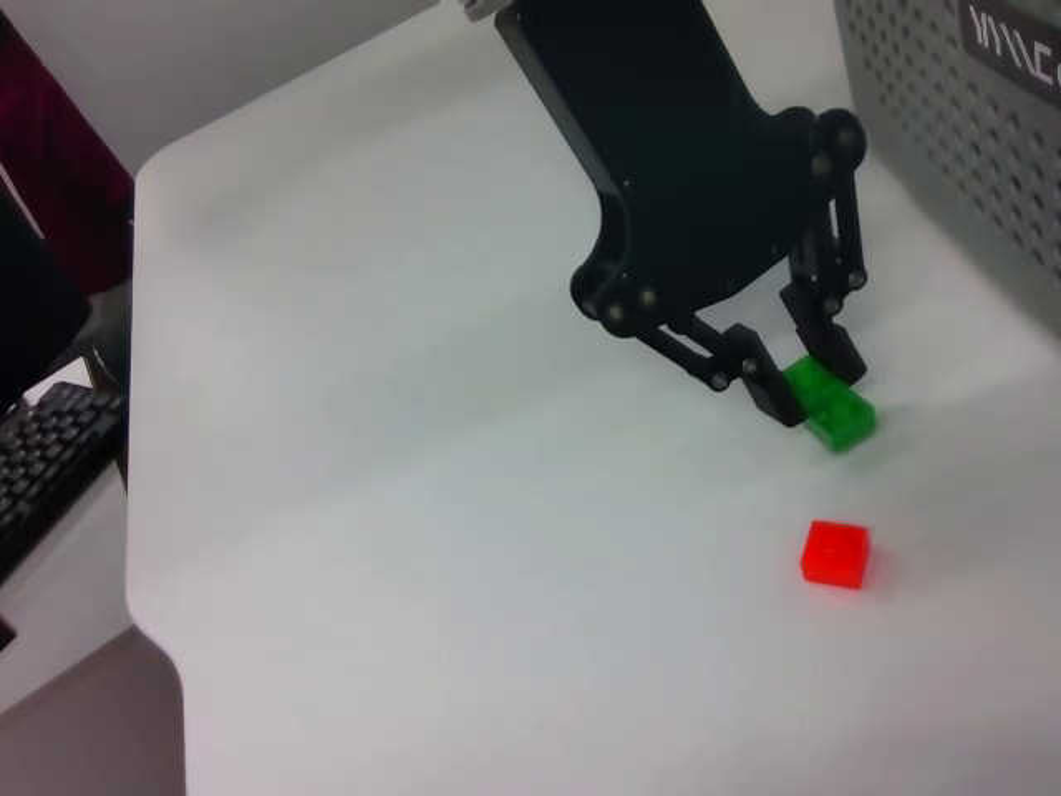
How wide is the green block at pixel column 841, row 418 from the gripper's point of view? To grasp the green block at pixel column 841, row 418, the gripper must open about 17 mm.
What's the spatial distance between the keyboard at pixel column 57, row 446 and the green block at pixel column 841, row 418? The estimated distance from the green block at pixel column 841, row 418 to the keyboard at pixel column 57, row 446 is 681 mm.
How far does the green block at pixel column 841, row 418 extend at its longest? The true length of the green block at pixel column 841, row 418, not its pixel size, is 34 mm.
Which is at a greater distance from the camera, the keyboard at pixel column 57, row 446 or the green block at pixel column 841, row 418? Looking at the keyboard at pixel column 57, row 446 and the green block at pixel column 841, row 418, the one further back is the keyboard.
